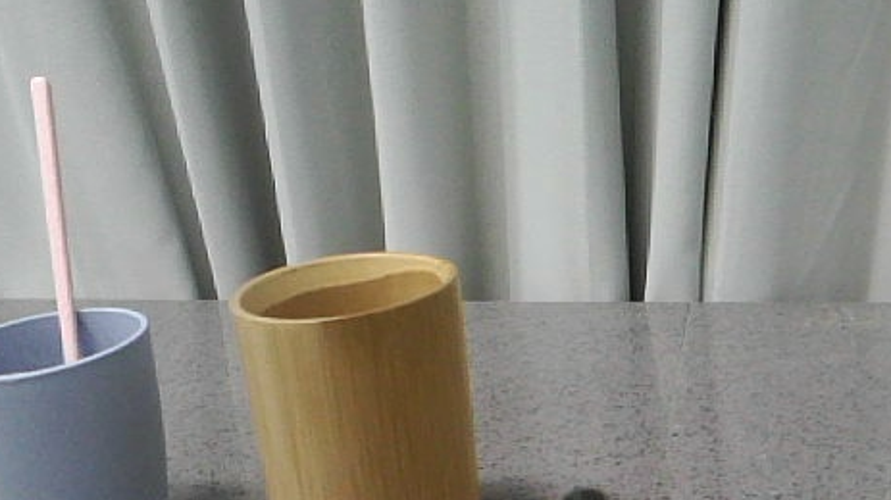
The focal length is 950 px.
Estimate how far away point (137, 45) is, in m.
0.732
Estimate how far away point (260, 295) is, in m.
0.357
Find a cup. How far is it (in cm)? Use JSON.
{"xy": [58, 449], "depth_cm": 35.6}
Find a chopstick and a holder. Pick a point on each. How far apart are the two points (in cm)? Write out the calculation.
Chopstick: pixel (56, 216), depth ≈ 40.3 cm
Holder: pixel (360, 443), depth ≈ 32.3 cm
Offset across the image ≈ 16.7 cm
Depth offset = 40.3 − 32.3 = 8.0 cm
Total distance = √(offset across the image² + depth offset²) = √(16.7² + 8.0²) = 18.5 cm
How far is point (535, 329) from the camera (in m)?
0.655
